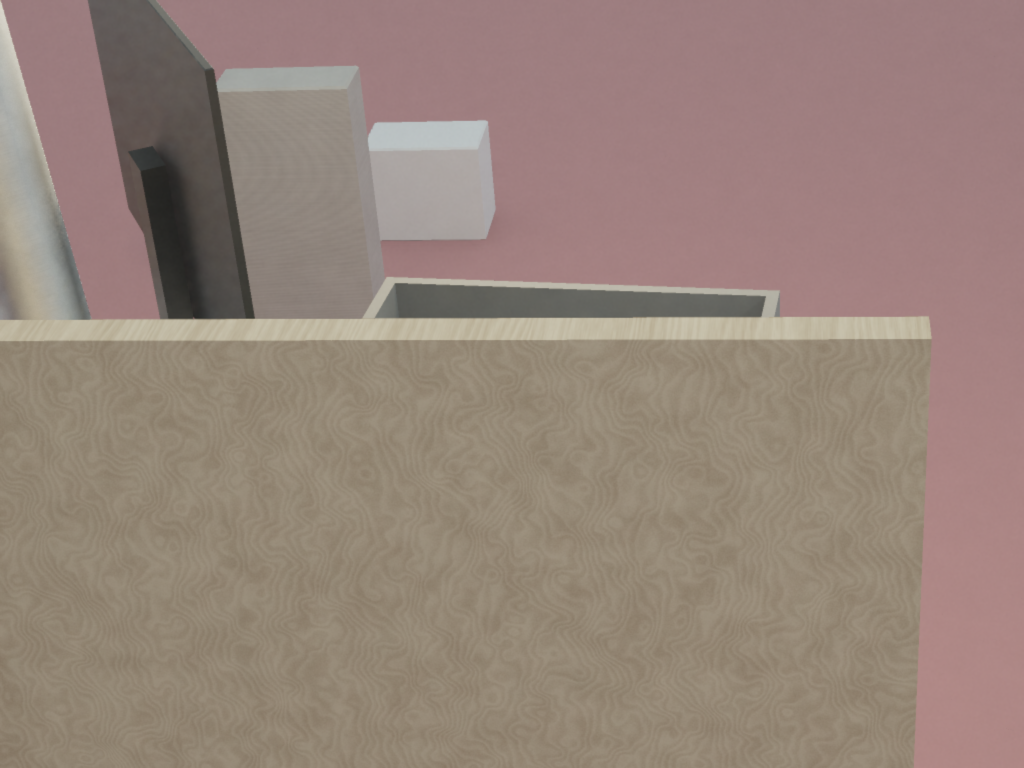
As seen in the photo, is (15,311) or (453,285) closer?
(15,311)

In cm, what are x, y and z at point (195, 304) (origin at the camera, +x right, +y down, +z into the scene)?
(-31.5, -7.9, 187.0)

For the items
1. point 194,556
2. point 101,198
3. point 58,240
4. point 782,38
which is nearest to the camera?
point 194,556

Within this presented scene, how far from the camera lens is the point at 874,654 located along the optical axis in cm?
89.1

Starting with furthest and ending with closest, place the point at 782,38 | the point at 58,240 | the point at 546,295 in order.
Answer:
the point at 782,38 → the point at 546,295 → the point at 58,240

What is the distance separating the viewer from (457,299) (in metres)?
1.905

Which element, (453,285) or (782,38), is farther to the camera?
(782,38)

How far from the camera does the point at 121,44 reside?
1.883 m

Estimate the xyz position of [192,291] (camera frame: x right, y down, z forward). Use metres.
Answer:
(-0.317, -0.092, 1.866)

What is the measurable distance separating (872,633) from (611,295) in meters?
1.003

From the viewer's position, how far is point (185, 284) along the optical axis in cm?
187.4

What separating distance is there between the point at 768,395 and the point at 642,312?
1.042 metres

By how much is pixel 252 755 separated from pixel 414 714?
94mm

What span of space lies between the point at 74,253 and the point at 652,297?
89.72 inches

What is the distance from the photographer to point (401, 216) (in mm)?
3775

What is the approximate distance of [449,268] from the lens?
145.04 inches

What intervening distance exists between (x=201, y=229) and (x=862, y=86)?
2879mm

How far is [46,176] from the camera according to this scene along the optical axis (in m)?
1.557

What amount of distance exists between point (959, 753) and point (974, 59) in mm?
2435

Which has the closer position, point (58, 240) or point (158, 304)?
point (58, 240)

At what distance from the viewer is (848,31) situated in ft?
15.241

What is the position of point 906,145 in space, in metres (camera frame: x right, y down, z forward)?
(0.845, -0.511, 4.026)

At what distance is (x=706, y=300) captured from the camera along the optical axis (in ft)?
6.048
